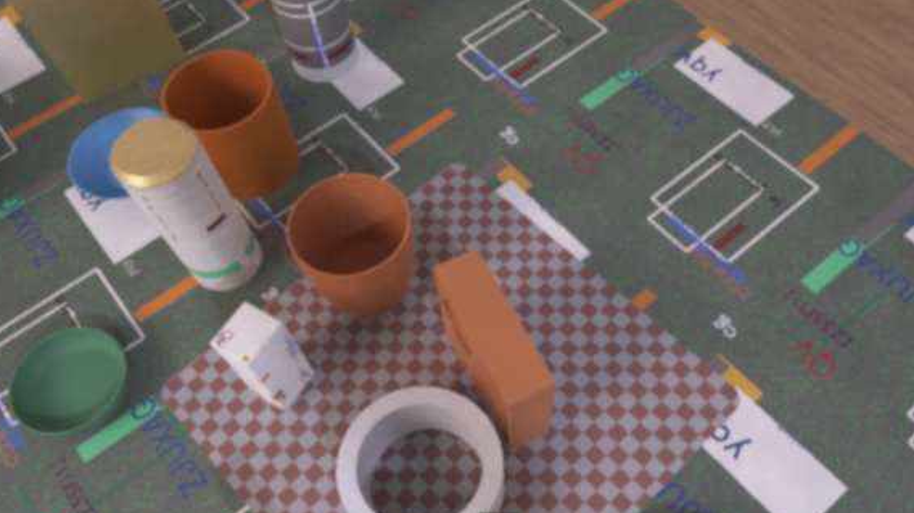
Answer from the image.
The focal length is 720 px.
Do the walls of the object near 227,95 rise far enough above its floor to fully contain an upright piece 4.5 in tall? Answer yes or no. no
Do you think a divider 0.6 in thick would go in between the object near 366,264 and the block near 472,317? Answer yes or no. yes
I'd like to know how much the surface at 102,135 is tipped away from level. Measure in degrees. 41
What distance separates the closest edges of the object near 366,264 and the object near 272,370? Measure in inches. 1.6
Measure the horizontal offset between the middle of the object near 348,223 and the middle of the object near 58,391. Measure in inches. 8.5
